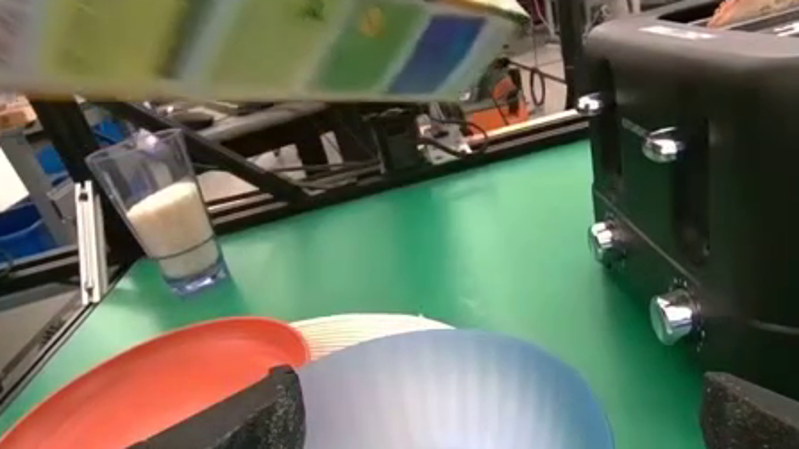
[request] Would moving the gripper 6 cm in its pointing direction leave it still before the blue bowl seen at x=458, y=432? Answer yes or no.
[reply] Yes.
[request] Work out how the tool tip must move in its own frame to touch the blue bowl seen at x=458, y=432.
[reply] 0.4 cm to the left; 10.2 cm down; 14.2 cm forward.
